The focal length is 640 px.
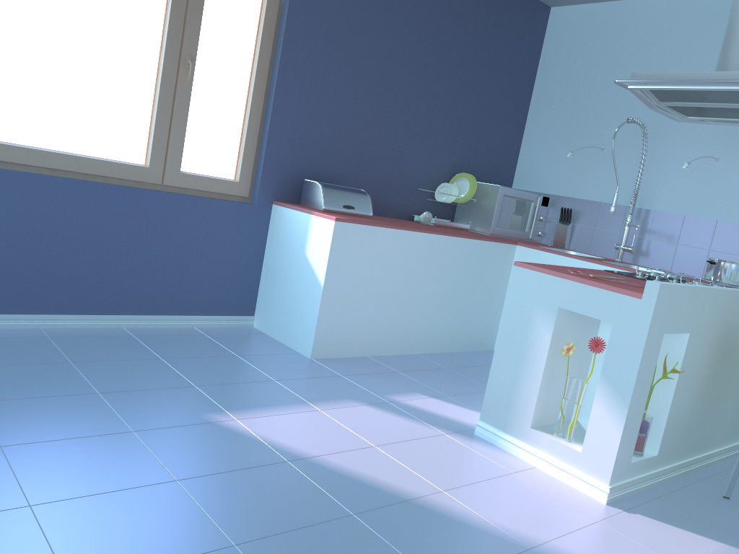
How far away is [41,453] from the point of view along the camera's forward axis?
1.88 meters

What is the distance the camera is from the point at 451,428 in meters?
2.71

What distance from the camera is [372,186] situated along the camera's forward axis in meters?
4.12

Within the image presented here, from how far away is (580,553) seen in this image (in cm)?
189

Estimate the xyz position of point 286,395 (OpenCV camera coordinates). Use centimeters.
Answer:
(-35, 51, 274)

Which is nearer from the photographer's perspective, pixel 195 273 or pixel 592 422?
pixel 592 422

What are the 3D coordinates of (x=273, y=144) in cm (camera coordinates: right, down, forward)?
(-54, -74, 360)

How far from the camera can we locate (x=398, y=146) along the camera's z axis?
418 cm

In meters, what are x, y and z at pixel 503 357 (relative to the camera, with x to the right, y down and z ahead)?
(0.55, 0.33, 2.63)

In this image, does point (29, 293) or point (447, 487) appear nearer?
point (447, 487)

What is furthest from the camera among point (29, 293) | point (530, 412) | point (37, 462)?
point (29, 293)

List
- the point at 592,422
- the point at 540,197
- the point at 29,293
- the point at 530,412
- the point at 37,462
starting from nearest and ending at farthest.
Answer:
the point at 37,462 < the point at 592,422 < the point at 530,412 < the point at 29,293 < the point at 540,197

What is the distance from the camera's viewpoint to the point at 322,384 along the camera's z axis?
2976 millimetres

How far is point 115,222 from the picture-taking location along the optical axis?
123 inches

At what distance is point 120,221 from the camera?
3151mm

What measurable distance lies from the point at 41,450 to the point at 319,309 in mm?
1616

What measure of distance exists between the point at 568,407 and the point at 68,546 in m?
1.94

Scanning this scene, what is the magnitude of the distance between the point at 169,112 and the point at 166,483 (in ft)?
6.66

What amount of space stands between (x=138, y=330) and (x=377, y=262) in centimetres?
129

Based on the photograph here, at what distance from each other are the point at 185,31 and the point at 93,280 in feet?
4.32

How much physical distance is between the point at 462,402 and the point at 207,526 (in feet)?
5.50

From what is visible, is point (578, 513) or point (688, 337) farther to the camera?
point (688, 337)

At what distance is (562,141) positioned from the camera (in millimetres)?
4713
